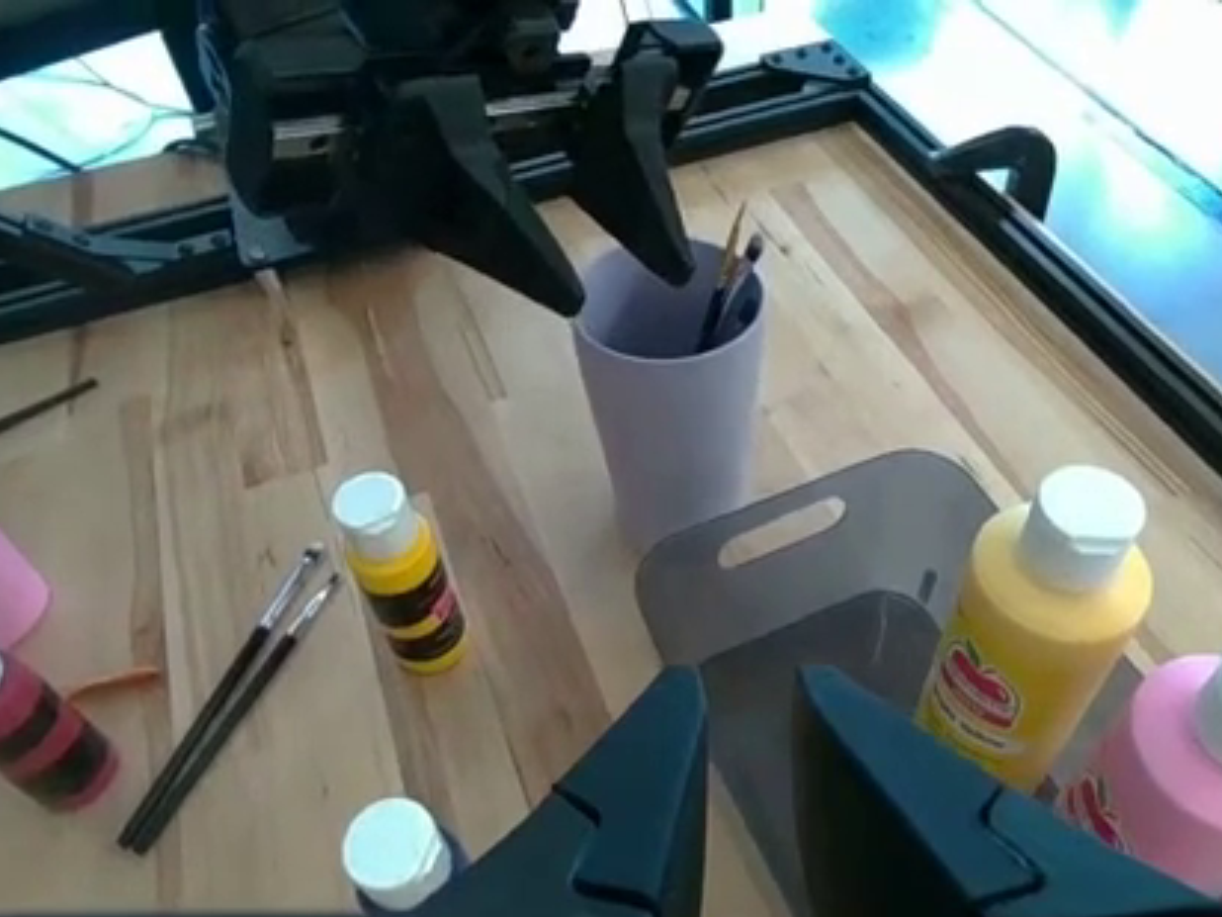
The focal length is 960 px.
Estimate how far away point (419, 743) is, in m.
0.394
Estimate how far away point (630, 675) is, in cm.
41.0
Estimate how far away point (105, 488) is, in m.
0.488
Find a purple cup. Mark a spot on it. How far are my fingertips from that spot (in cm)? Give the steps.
Where the fingertips would meet: pixel (761, 697), depth ~ 10.9 cm
Purple cup: pixel (671, 387), depth ~ 34.9 cm
Forward = object depth - fingertip depth = 34.9 - 10.9 = 24.0 cm
Right of the fingertips ~ -0.9 cm
Down from the fingertips ~ -7.1 cm
Total distance = sqrt(forward**2 + right**2 + down**2) = sqrt(24.0**2 + (-0.9)**2 + (-7.1)**2) = 25.0 cm
